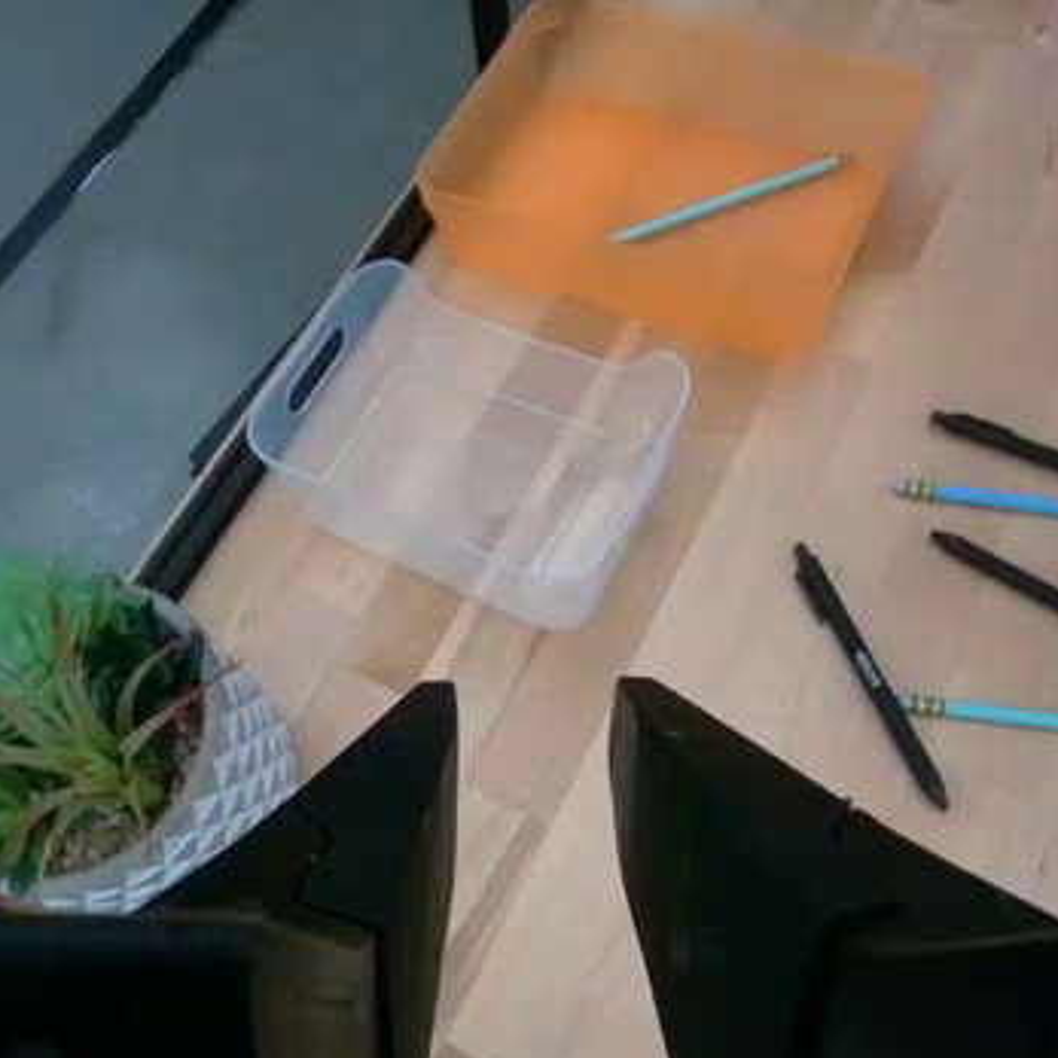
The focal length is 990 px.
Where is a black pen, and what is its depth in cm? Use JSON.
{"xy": [815, 583], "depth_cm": 50.1}
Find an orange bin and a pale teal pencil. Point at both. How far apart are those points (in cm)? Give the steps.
Orange bin: at (638, 108), depth ≈ 67.8 cm
Pale teal pencil: at (931, 705), depth ≈ 47.2 cm
Offset in the image plane ≈ 39.4 cm
Depth offset = 67.8 - 47.2 = 20.6 cm
Straight-line distance = √(offset in the image plane² + depth offset²) = √(39.4² + 20.6²) = 44.5 cm
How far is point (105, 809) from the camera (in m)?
0.359
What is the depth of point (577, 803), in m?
0.476
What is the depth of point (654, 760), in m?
0.087
